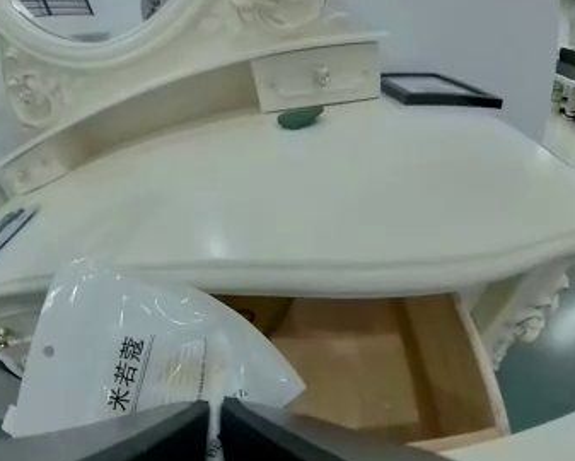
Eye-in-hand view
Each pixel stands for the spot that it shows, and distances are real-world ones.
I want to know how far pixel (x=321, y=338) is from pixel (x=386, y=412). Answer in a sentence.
The actual distance between pixel (x=321, y=338) and pixel (x=386, y=412) is close to 0.09 m.

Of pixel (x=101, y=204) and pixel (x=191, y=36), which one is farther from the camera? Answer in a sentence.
For pixel (x=191, y=36) versus pixel (x=101, y=204), the deeper object is pixel (x=191, y=36).

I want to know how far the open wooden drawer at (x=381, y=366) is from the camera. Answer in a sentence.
From where the picture was taken, the open wooden drawer at (x=381, y=366) is about 0.21 m away.

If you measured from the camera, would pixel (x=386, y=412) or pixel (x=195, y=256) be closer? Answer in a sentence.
Measured from the camera, the closer of pixel (x=386, y=412) and pixel (x=195, y=256) is pixel (x=195, y=256).

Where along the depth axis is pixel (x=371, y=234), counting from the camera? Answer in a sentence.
The estimated depth of pixel (x=371, y=234) from the camera is 0.14 m.

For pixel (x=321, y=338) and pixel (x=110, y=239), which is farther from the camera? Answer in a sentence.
Seen from the camera, of pixel (x=321, y=338) and pixel (x=110, y=239) the further one is pixel (x=321, y=338).

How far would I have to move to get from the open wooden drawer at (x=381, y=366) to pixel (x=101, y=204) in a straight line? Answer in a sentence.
The segment joining the open wooden drawer at (x=381, y=366) and pixel (x=101, y=204) has a length of 0.33 m.

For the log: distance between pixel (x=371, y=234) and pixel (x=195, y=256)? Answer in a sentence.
Taking depth into account, pixel (x=371, y=234) and pixel (x=195, y=256) are 0.10 m apart.

